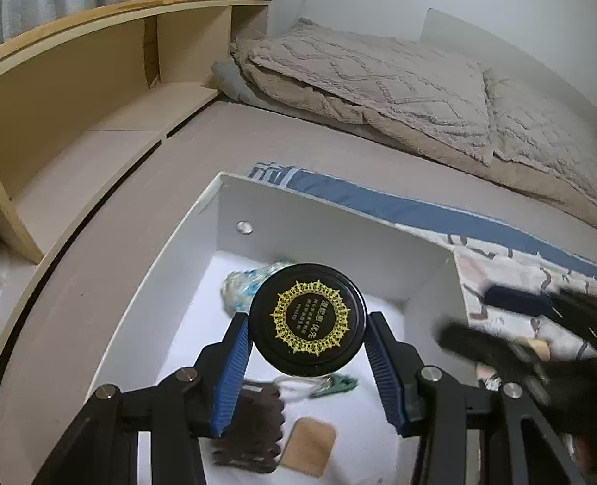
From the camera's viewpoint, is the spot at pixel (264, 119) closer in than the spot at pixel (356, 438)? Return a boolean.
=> False
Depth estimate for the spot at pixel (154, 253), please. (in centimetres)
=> Maybe 34.3 centimeters.
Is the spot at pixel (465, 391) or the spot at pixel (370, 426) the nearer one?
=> The spot at pixel (465, 391) is in front.
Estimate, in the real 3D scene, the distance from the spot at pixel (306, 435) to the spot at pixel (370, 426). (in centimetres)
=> They're about 6.8 centimeters apart.
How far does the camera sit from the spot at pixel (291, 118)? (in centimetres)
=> Looks like 67.8 centimeters.
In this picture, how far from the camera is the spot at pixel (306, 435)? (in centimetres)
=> The depth is 21.7 centimeters.
